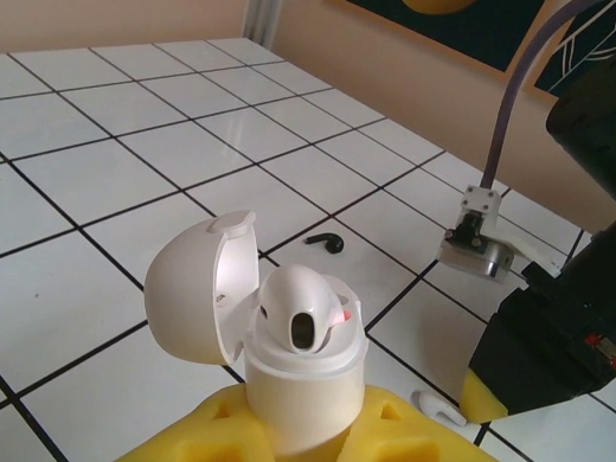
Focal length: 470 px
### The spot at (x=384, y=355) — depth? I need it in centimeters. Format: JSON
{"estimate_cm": 32.9}

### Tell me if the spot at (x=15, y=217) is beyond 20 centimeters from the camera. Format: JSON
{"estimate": true}

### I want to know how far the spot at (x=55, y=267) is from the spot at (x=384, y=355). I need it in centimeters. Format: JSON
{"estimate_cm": 23.3}

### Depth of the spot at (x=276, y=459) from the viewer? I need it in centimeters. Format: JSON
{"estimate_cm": 7.3}

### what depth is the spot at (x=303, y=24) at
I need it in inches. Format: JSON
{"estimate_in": 31.5}

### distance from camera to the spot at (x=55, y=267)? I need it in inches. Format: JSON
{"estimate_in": 11.9}

